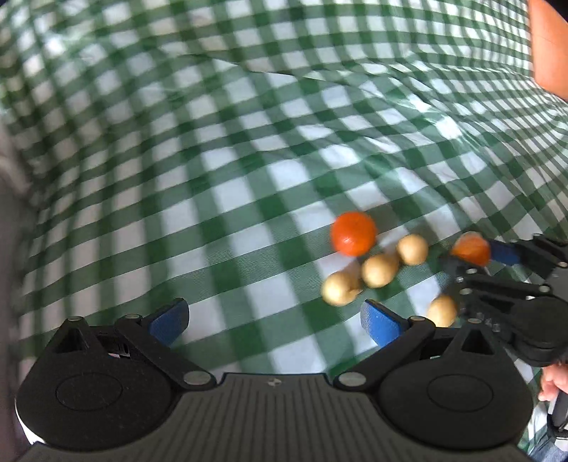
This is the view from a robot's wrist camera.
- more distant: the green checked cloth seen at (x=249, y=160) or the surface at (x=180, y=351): The green checked cloth seen at (x=249, y=160).
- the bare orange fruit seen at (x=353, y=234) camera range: 20.1 centimetres.
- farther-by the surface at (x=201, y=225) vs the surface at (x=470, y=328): 16.9 centimetres.
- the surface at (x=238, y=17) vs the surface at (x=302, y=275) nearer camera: The surface at (x=302, y=275).
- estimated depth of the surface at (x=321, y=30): 33.6 centimetres.
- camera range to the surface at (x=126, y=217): 25.8 centimetres.
